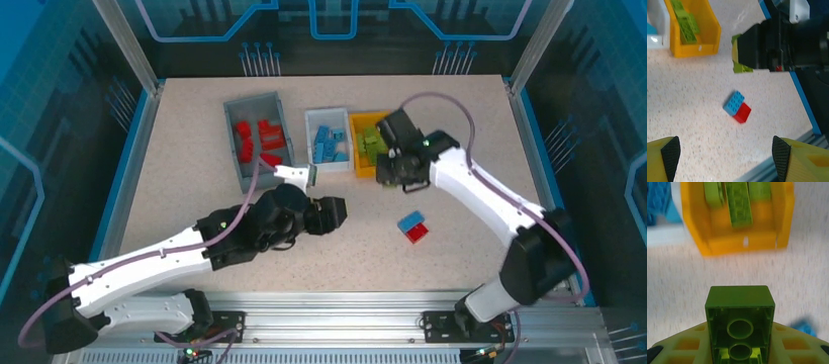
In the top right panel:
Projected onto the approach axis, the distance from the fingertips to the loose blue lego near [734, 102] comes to 25.6 centimeters.
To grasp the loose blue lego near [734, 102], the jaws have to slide right.
